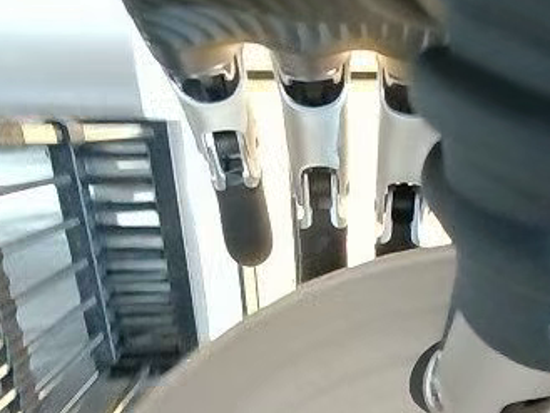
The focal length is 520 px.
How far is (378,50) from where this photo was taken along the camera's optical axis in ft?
0.29

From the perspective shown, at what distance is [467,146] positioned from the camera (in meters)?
0.06

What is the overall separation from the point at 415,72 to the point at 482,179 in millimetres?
14

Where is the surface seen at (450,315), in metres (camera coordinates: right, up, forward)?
(0.026, -0.016, 0.075)

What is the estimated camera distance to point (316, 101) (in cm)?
14.0

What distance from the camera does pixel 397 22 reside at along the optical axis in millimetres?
73

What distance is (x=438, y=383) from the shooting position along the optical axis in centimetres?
8.2

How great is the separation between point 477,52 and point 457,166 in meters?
0.01

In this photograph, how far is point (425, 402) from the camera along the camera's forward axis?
96mm

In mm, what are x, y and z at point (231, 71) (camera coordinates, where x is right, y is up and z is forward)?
(-9, 28, 123)

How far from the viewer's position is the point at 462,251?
0.06m

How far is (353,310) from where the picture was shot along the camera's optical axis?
0.11 m

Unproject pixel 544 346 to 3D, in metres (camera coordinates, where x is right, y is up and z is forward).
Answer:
(0.033, -0.017, 0.059)

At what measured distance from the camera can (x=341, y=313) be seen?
11.2 cm
